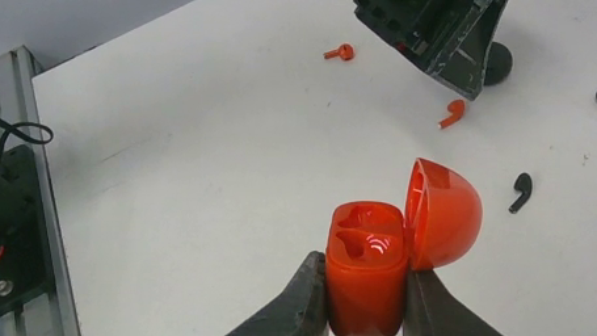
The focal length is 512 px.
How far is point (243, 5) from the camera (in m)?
0.621
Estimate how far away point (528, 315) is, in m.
0.340
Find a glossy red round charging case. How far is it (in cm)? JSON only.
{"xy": [369, 260], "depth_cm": 12.2}
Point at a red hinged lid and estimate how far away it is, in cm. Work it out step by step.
Position in the image: (445, 213)
Edge pixels: (443, 165), (443, 265)
Size in the image = 265 - 165 = 100 px
Real size ≈ 2.6 cm
Distance from the camera = focal length × real size / size in the image = 512 × 2.6 / 100 = 13.3 cm
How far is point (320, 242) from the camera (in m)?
0.403
